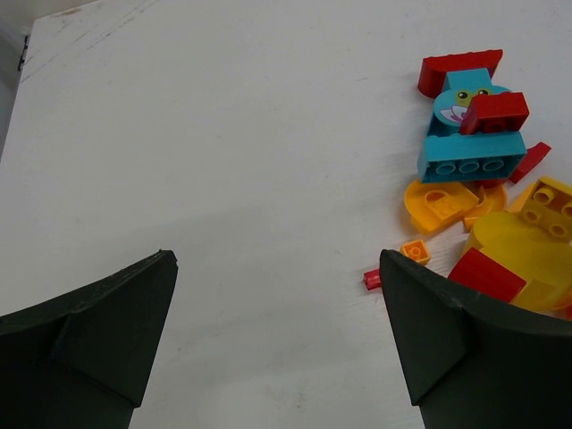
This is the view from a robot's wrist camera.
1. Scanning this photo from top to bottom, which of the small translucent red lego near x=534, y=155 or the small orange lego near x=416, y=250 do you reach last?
the small orange lego
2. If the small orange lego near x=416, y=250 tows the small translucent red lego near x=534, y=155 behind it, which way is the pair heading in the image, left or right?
left
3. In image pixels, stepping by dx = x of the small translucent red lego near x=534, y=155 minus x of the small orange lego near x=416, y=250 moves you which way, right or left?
right
